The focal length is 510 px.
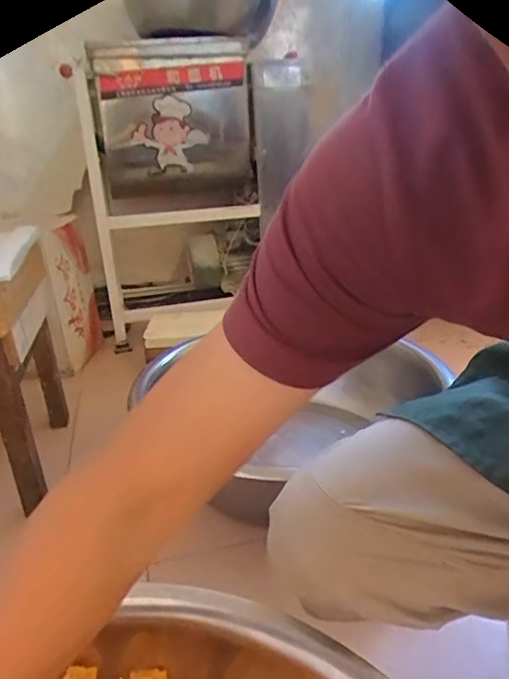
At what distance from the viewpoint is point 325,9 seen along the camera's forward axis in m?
1.51

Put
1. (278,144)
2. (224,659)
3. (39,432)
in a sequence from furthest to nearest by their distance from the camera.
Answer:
(278,144), (39,432), (224,659)

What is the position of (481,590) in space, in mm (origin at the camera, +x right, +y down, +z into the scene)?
(180, 199, 406)

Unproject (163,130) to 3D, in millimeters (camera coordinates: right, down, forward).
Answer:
(-220, -505, 1241)

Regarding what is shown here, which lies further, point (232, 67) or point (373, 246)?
point (232, 67)

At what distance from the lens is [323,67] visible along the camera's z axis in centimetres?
149.2

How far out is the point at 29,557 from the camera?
0.30 meters

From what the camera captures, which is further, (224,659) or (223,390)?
(224,659)

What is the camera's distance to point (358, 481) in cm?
43.6

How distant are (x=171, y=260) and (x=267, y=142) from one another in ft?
1.69

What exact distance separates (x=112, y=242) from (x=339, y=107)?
2.583 ft

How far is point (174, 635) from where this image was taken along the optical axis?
54.0cm

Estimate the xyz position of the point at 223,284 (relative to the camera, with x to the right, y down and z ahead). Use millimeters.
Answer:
(-93, -163, 1530)

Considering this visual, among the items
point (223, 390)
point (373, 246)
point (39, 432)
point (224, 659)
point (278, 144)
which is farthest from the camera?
point (278, 144)

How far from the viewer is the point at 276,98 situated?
1293 mm

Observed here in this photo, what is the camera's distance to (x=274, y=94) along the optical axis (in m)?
1.29

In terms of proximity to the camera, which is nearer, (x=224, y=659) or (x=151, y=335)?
(x=224, y=659)

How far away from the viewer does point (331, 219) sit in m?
0.25

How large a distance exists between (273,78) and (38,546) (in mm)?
1267

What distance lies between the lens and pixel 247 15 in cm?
121.4

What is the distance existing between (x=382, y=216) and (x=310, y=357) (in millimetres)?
86

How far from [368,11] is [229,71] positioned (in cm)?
65.1

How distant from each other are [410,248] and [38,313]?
0.78 metres
